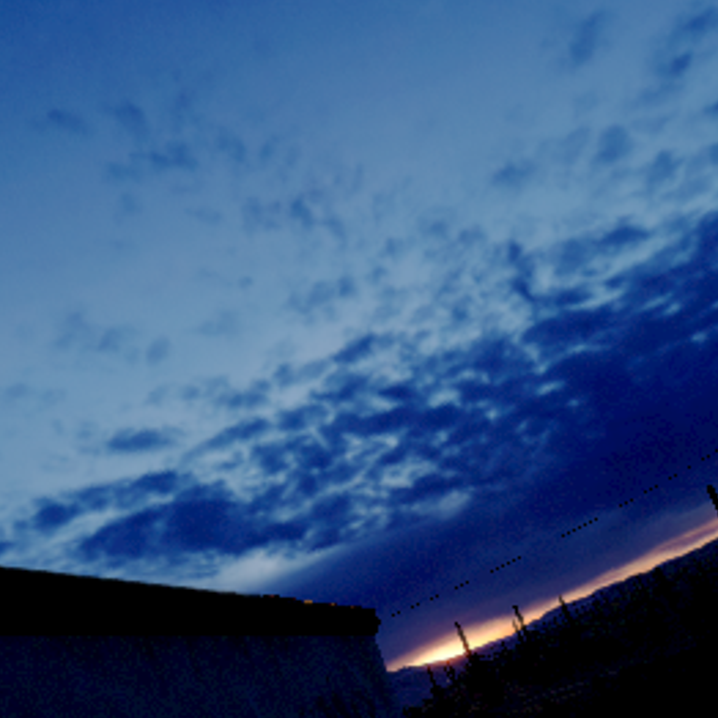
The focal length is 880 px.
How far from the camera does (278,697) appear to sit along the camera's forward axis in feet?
18.8

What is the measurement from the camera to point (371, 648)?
8.51m

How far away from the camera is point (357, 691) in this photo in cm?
741

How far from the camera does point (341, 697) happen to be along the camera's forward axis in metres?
6.93

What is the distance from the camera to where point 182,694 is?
4557mm

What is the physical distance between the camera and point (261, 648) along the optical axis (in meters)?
5.87

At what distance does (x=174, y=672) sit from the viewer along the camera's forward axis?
15.1 ft

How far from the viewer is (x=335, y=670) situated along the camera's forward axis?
713 cm
